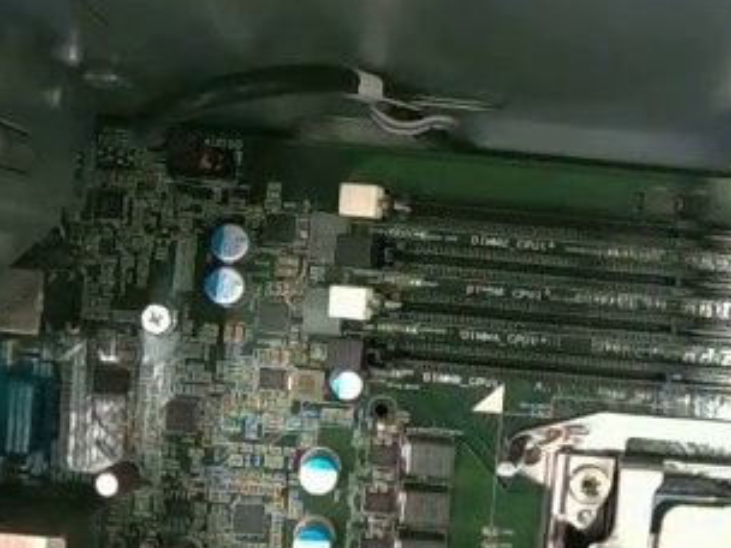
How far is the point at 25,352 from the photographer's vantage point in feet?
0.669

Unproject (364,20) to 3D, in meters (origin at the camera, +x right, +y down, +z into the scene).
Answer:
(0.000, -0.034, 0.130)

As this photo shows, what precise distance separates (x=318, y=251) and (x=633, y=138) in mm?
70

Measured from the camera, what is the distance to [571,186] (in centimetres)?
20.6

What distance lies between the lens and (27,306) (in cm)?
18.2

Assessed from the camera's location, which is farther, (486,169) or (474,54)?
(486,169)

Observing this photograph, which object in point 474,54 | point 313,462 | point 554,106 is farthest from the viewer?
point 313,462

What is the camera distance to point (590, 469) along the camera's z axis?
20.2 cm

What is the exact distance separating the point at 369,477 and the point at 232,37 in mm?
107

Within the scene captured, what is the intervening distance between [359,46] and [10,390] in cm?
10.8

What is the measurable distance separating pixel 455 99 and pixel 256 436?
84mm

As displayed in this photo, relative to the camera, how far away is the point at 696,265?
0.205m

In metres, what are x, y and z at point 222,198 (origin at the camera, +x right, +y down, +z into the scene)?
(-0.031, -0.016, 0.208)

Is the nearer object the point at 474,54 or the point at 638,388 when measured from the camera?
the point at 474,54

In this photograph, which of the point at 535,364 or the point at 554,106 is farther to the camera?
the point at 535,364

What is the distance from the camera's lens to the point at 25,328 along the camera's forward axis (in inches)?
7.17

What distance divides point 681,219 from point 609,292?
0.87 inches

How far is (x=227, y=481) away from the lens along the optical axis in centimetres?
20.8

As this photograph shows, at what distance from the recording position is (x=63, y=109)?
149mm

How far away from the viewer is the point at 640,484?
0.657ft

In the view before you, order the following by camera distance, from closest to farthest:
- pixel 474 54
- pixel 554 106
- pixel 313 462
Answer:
1. pixel 474 54
2. pixel 554 106
3. pixel 313 462

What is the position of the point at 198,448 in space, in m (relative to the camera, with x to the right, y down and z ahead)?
(-0.036, 0.038, 0.208)

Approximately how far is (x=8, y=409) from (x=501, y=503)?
0.106 metres
